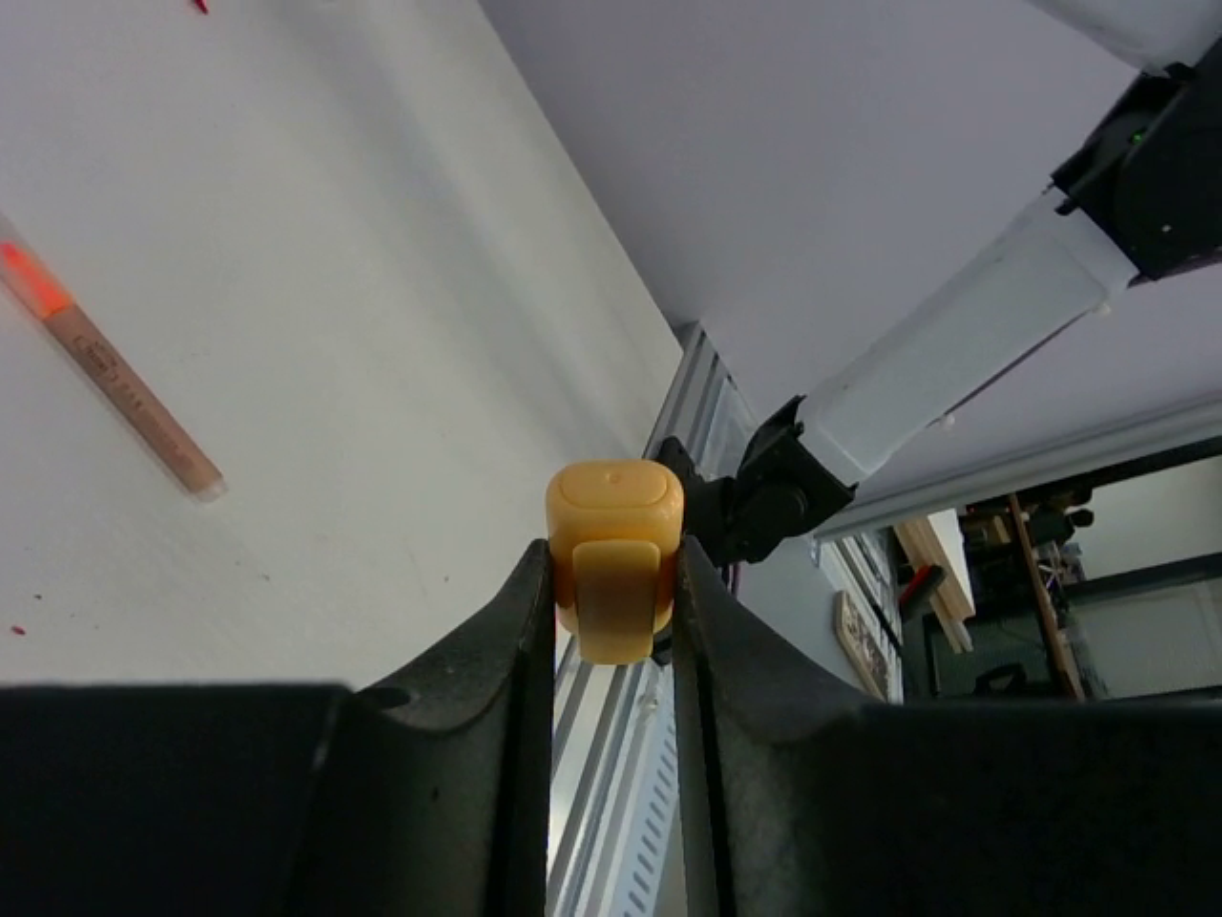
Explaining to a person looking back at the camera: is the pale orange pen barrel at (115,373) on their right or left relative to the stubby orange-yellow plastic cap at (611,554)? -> right
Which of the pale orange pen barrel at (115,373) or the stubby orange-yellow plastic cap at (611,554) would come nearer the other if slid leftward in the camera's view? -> the stubby orange-yellow plastic cap
